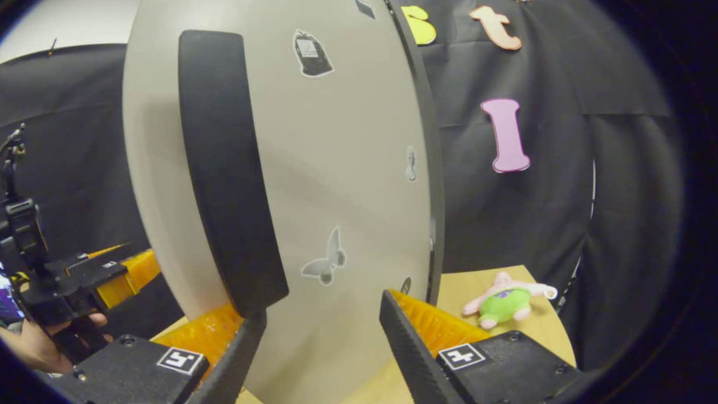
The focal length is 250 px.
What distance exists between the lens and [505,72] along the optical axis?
0.770 m

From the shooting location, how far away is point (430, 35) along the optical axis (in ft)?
2.721

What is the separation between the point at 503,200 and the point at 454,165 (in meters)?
0.259

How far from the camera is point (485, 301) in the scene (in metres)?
0.565

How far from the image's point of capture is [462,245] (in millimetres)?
962

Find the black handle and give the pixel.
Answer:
[224,171]

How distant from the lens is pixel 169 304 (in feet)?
2.033

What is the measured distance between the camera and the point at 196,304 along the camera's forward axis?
98 mm

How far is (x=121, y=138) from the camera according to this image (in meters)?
0.490

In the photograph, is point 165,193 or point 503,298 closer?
point 165,193

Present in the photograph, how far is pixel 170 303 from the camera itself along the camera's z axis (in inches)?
24.53

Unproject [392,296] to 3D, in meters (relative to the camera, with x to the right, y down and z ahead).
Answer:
(0.023, 0.067, 0.146)

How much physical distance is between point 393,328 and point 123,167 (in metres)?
0.872

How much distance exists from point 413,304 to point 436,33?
118.1cm

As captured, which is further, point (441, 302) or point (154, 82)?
point (441, 302)

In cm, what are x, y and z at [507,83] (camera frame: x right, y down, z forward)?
(63.9, -53.5, 78.0)

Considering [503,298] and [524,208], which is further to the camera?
[524,208]

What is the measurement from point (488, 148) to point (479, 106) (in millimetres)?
190

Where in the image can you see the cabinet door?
[313,171]
